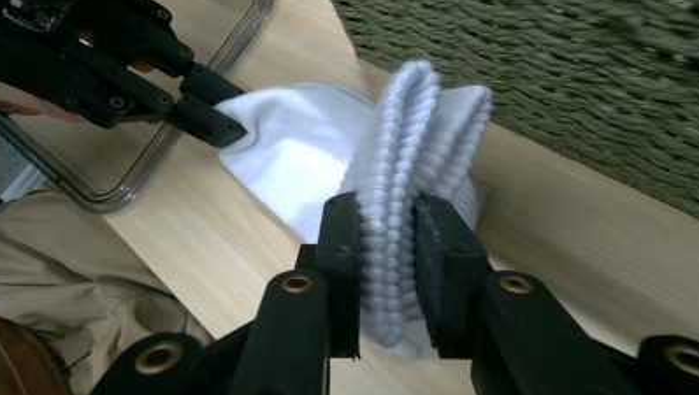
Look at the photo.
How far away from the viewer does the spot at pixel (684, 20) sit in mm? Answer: about 94 millimeters
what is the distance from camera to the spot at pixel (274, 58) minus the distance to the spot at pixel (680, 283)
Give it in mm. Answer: about 97 millimeters
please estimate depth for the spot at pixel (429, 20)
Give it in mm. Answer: about 156 millimeters
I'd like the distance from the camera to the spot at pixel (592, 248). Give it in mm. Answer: about 167 millimeters
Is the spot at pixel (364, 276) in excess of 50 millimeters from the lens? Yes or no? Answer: yes
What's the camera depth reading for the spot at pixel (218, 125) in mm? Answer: about 207 millimeters
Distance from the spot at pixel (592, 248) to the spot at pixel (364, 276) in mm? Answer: about 128 millimeters
